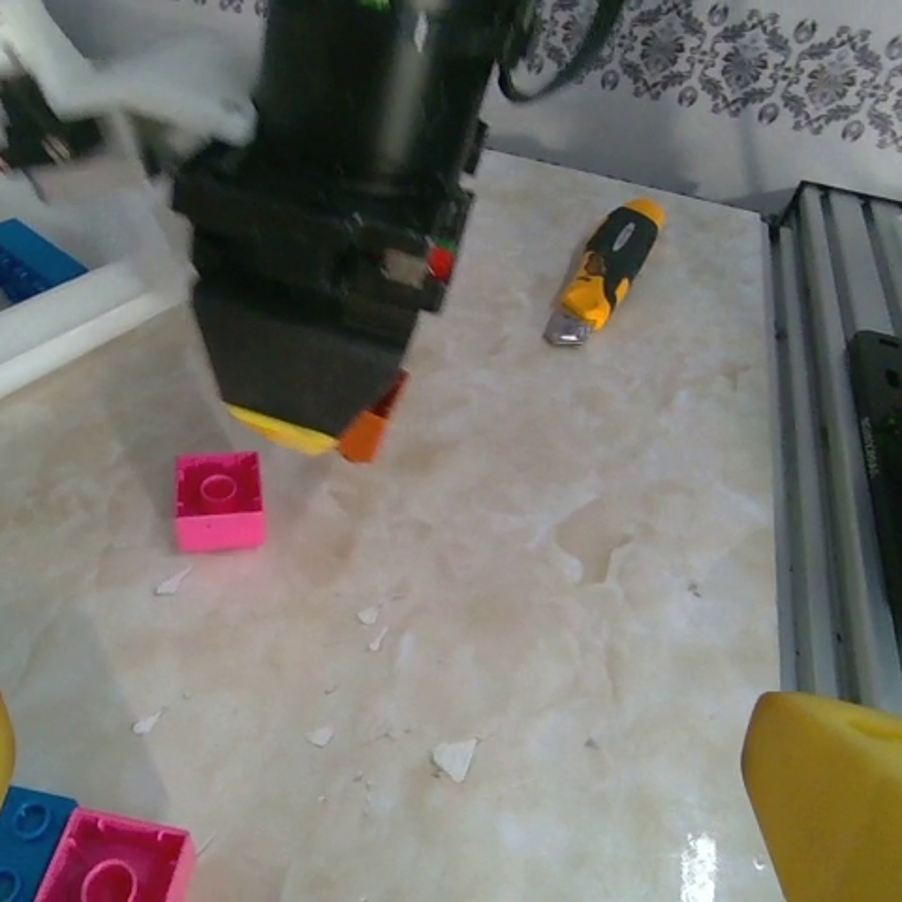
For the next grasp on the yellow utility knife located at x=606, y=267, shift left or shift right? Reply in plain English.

The lateral correction needed for the yellow utility knife located at x=606, y=267 is to the right.

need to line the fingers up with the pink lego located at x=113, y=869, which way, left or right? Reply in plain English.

Relative to the end effector, the pink lego located at x=113, y=869 falls on the left.

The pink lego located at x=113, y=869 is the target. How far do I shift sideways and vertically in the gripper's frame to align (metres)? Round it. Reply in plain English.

To center the pink lego located at x=113, y=869 on the tool axis, the gripper moves 0.07 m left and 0.10 m down.

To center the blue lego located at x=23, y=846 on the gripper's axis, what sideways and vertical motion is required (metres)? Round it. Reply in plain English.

The alignment correction needed for the blue lego located at x=23, y=846 in the gripper's own frame is 0.09 m left and 0.10 m down.

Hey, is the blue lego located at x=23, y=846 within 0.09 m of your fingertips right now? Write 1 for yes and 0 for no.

0

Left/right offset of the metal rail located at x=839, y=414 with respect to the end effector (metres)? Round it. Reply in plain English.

In the left-right direction, the metal rail located at x=839, y=414 is displaced from the claw by 0.23 m right.

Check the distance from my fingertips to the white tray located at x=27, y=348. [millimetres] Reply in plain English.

Distance from the claw tips to the white tray located at x=27, y=348 is estimated at 261 mm.

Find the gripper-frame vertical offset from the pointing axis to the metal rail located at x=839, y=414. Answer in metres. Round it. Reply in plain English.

For the arm to point straight at the metal rail located at x=839, y=414, its up/down shift in the end effector's frame is 0.07 m down.

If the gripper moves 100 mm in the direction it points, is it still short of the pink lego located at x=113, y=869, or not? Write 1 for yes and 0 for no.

0

